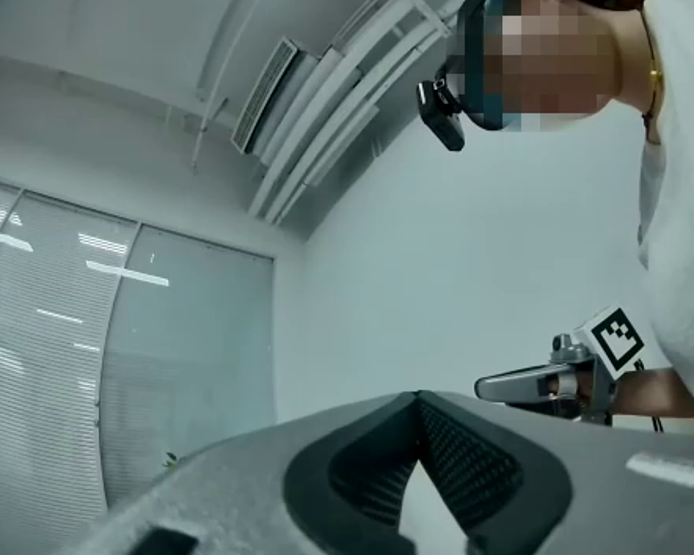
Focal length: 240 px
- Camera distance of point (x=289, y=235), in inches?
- I'd say 92.8 in.
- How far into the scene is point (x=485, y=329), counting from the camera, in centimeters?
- Approximately 73.0 cm.
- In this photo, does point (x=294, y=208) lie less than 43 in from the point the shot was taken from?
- No.
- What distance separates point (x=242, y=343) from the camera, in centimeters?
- 167.6 cm, roughly.
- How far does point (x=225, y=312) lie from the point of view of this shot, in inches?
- About 67.3 in from the camera.
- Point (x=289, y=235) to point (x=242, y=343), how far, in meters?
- 1.125 m or so.
